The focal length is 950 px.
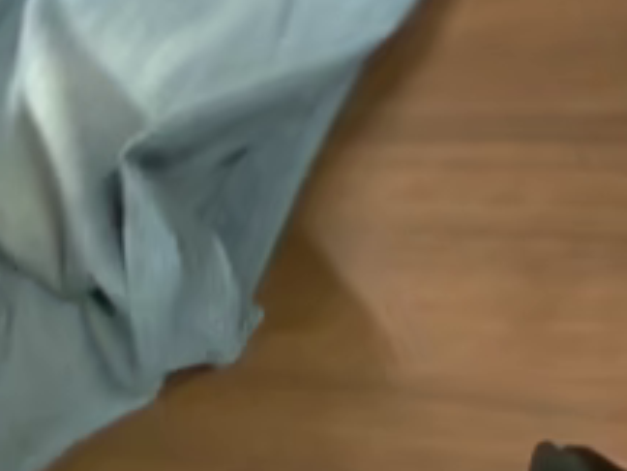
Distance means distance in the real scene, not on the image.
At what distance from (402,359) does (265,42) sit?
150 millimetres

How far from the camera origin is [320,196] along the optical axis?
38.7 cm

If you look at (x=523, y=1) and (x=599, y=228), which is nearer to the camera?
(x=599, y=228)

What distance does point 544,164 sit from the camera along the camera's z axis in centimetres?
36.3

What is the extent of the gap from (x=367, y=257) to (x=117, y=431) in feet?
0.40

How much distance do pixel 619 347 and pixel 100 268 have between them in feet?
0.61

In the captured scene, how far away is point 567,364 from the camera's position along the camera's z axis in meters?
0.33

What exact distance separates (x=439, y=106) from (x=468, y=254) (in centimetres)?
6.5

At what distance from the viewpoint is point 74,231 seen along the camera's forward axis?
0.37m

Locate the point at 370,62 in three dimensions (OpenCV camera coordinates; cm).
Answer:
(2.3, -7.4, 40.3)

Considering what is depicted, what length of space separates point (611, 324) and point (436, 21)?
144mm

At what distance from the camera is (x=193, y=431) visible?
1.202 feet

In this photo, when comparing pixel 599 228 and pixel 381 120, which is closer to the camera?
pixel 599 228

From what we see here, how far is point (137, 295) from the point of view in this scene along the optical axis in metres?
0.35

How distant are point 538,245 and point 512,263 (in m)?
0.01

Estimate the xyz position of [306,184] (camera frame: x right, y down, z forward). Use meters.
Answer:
(-0.004, -0.021, 0.391)

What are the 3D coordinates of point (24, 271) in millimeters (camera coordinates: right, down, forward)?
(-114, 14, 365)

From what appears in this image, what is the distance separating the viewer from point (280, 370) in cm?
36.5

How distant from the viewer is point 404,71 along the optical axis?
39.7 centimetres

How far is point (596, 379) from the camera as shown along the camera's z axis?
1.083ft

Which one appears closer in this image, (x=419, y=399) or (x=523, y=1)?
(x=419, y=399)
